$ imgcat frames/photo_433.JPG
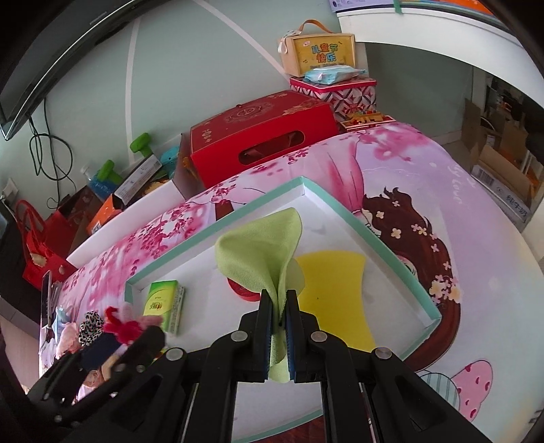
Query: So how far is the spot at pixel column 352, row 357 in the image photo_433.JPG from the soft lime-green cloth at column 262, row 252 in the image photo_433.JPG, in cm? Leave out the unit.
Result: 8.0
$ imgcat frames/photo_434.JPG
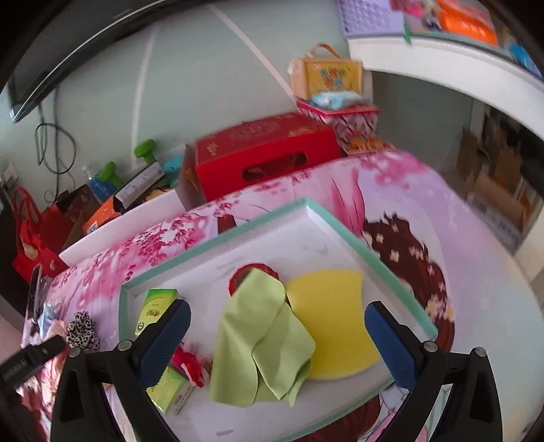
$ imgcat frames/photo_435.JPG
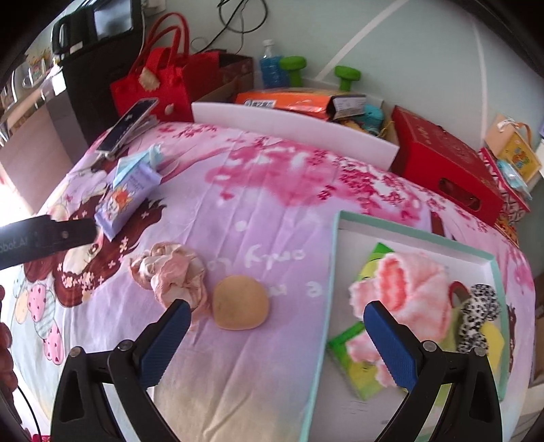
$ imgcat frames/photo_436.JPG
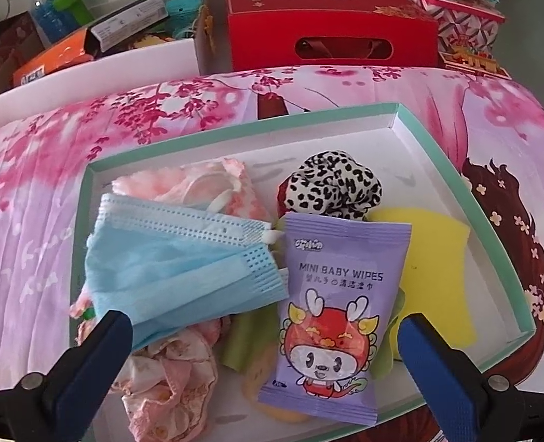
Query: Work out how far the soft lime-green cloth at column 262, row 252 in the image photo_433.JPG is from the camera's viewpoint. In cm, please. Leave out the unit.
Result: 12.7
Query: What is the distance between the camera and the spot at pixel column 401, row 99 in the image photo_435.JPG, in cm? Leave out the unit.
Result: 42.9
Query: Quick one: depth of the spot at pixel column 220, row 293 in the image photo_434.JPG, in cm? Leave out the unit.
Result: 23.4
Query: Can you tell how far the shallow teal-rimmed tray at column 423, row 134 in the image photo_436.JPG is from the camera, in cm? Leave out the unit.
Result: 25.8
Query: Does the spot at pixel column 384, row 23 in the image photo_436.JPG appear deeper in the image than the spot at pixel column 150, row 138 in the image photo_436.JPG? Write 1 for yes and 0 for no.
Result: 1
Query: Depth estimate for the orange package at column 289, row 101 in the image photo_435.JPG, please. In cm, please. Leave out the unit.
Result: 32.2
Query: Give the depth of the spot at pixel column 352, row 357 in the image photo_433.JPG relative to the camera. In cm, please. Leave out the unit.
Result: 6.7
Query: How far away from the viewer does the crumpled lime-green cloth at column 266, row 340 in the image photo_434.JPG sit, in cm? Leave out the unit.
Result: 16.3
